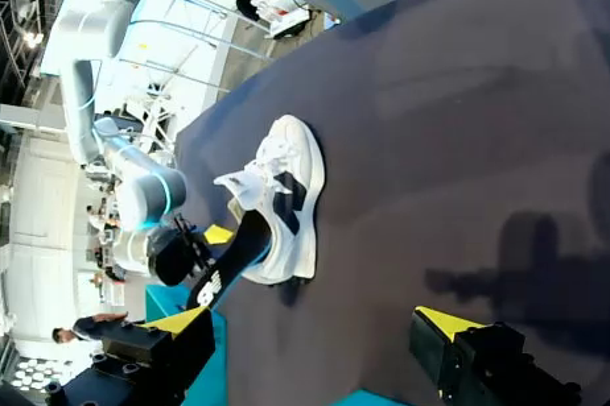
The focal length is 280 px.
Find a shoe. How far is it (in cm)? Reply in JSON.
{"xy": [279, 186], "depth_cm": 42.1}
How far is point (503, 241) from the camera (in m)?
0.25
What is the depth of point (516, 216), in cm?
24.5
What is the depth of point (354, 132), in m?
0.42
